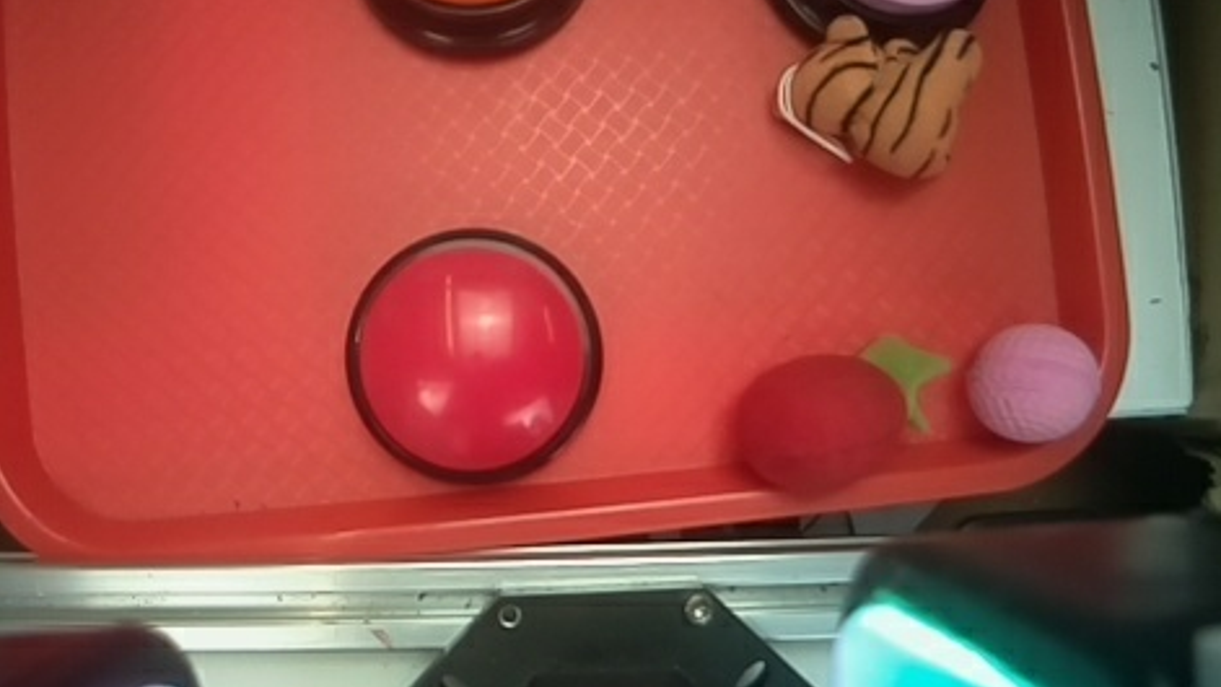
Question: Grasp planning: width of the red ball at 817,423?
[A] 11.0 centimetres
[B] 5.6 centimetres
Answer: B

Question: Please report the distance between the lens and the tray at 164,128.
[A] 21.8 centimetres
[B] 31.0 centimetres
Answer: B

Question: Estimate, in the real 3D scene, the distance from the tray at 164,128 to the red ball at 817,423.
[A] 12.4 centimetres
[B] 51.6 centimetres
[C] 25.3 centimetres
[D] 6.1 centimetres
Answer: C

